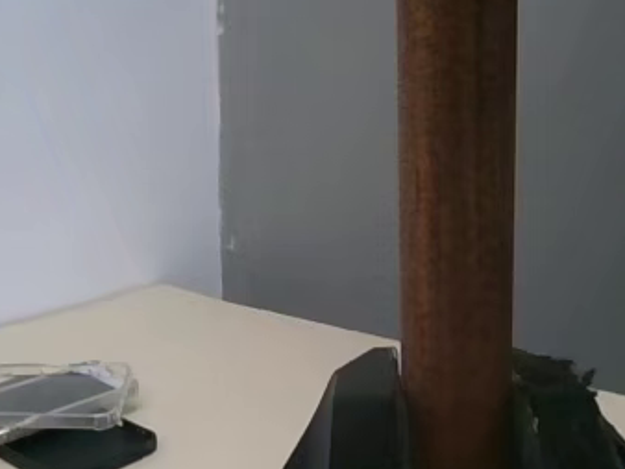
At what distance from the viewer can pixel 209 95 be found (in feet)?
3.12

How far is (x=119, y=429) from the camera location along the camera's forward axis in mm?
497

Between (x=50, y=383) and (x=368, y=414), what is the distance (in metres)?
0.51

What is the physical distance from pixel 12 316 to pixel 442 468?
0.76m

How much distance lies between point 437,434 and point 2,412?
478 millimetres

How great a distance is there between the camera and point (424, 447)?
0.07 metres

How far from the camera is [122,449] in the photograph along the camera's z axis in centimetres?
46.5

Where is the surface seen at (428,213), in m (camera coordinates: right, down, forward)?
(0.012, -0.002, 0.075)

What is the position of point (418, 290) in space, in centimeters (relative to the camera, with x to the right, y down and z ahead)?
(1.1, 0.6, 7.5)

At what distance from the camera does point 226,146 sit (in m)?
0.98

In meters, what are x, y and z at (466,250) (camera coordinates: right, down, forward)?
(0.016, 0.002, 0.074)

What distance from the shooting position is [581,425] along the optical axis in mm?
70

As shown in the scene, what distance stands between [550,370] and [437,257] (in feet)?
0.06

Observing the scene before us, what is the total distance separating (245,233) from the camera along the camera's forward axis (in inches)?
39.45

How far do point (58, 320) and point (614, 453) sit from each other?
752 millimetres

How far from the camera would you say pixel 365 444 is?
7.0 cm

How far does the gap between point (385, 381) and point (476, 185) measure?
24mm

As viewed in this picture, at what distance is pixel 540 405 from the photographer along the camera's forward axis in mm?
73
